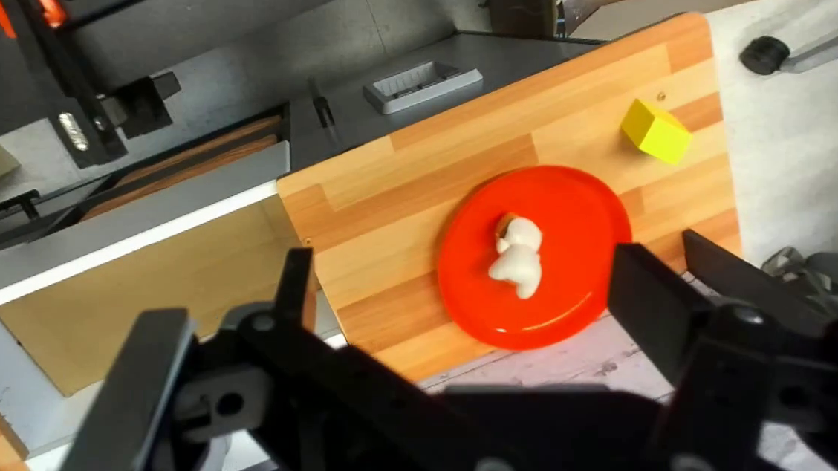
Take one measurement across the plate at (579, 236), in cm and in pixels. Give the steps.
Real span ~ 18.7 cm
Opposite edges: (494, 347), (562, 166)
Span in pixels = sqrt((562 - 494)**2 + (347 - 166)**2) = 193 px
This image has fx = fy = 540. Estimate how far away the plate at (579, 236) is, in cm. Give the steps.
Depth = focal length * real span / span in pixels = 540 * 18.7 / 193 = 52.3 cm
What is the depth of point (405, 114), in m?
0.548
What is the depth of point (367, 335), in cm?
52.9
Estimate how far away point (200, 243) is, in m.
0.565
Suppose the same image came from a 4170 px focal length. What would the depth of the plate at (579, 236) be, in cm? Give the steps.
Depth = focal length * real span / span in pixels = 4170 * 18.7 / 193 = 404.0 cm
